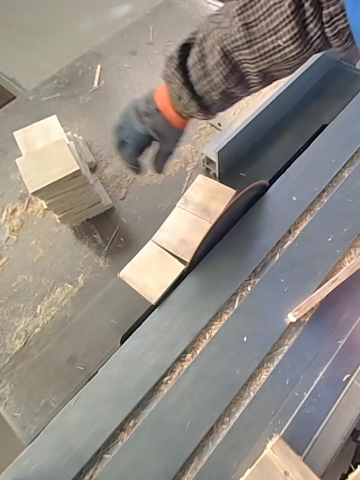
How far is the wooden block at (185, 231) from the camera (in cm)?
56.6
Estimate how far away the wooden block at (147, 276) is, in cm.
54.3
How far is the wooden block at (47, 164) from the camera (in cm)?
51.8
